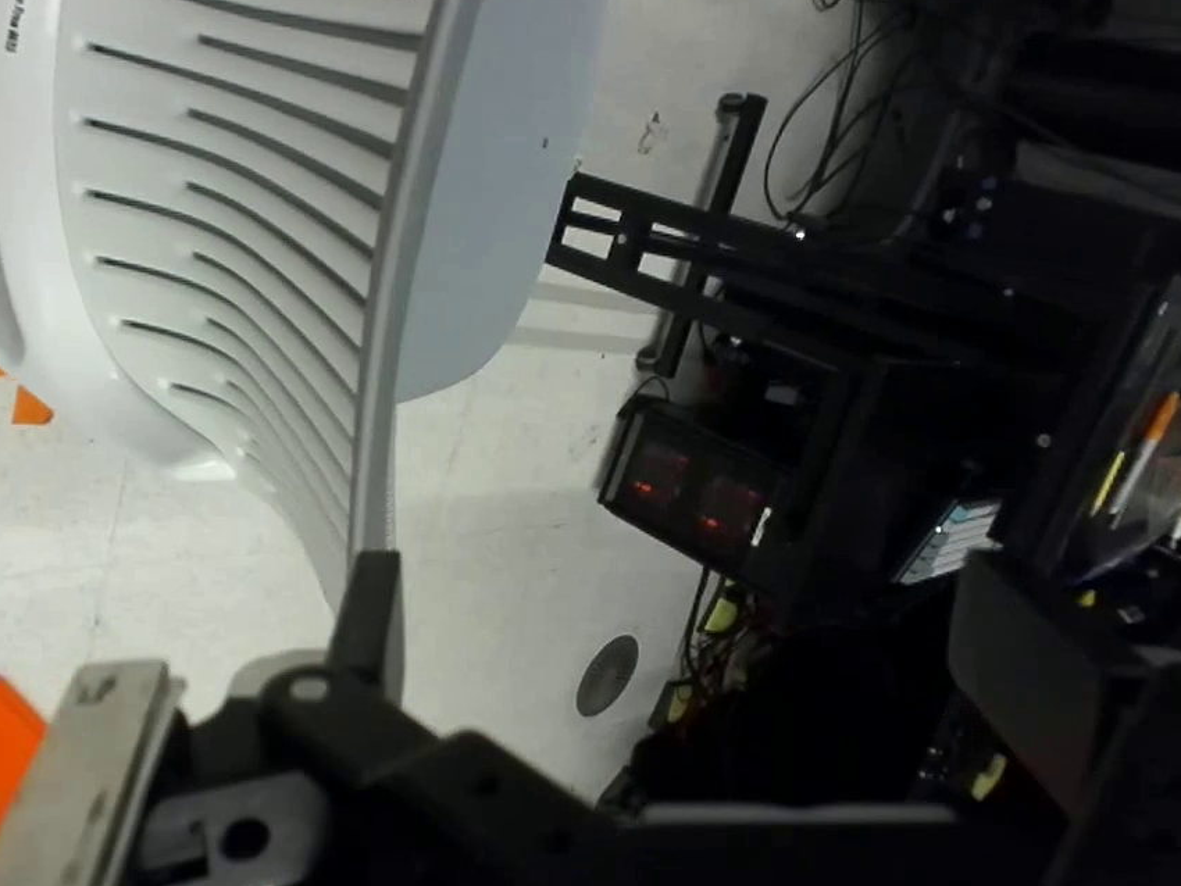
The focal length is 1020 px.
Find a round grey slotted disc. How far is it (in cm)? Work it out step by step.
Position in the image: (606, 679)
Edge pixels: (583, 715), (631, 636)
Span in the image = √((631 - 583)² + (715 - 636)²) = 92 px
Physical span ≈ 22.4 cm
Depth = focal length · physical span / span in the image = 1020 · 22.4 / 92 = 248.3 cm
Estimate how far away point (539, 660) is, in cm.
220.1
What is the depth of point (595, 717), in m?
2.49
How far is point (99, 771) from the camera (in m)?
0.10
